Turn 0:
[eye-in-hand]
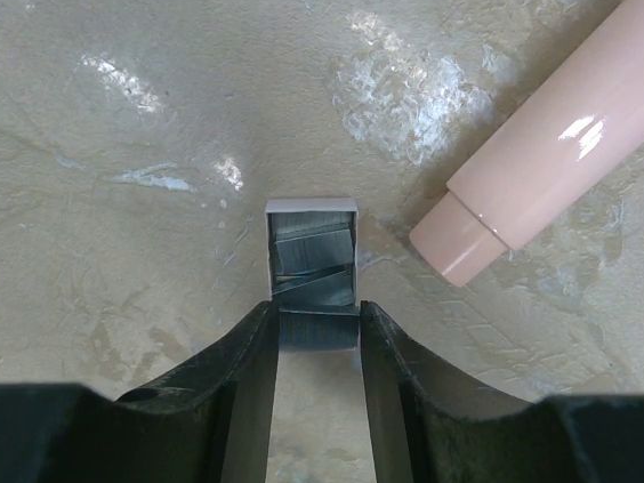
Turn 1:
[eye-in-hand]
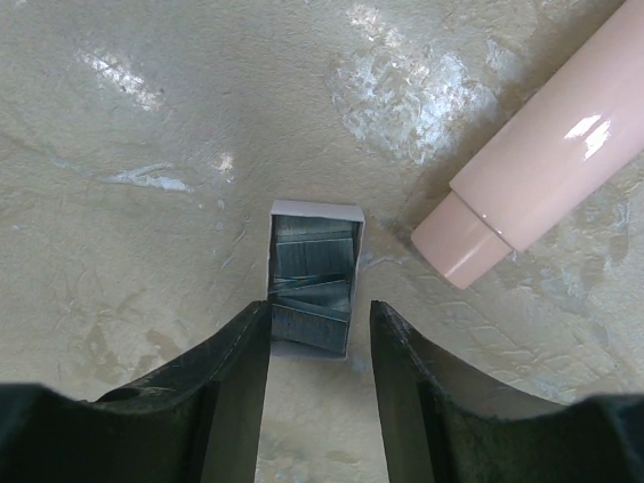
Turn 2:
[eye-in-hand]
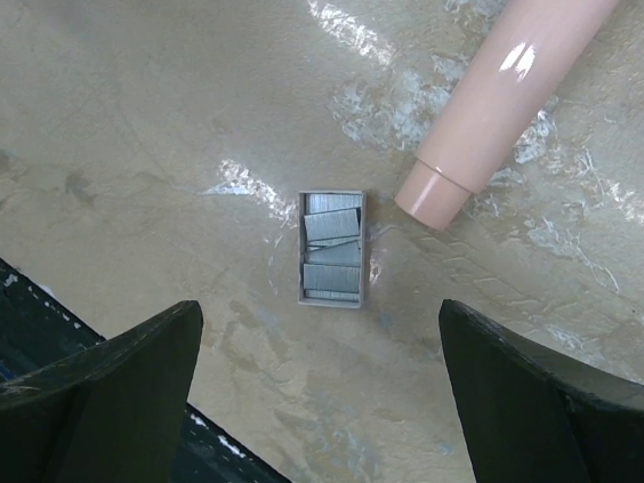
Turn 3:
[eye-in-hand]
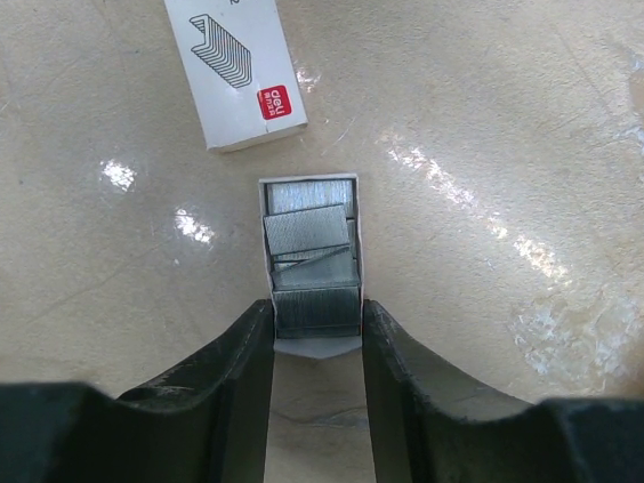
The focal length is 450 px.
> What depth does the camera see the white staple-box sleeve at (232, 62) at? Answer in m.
0.128 m.
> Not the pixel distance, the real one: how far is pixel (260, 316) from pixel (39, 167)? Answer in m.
0.094 m.
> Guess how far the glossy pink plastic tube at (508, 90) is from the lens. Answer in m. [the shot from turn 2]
0.164 m.
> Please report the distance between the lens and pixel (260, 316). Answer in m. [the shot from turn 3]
0.124 m.
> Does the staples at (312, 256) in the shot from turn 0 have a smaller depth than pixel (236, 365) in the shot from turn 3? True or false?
False.
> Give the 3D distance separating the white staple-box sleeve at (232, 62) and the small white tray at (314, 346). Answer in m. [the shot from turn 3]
0.089 m.
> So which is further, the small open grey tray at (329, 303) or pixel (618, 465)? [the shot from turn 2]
The small open grey tray at (329, 303).
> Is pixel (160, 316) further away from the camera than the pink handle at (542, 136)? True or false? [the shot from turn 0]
True.
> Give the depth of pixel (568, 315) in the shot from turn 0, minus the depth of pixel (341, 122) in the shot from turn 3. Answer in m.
0.029 m.
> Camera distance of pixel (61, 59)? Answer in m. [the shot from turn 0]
0.138 m.
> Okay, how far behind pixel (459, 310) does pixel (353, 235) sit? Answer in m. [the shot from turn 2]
0.072 m.
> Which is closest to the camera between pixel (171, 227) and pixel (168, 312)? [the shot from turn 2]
Pixel (168, 312).
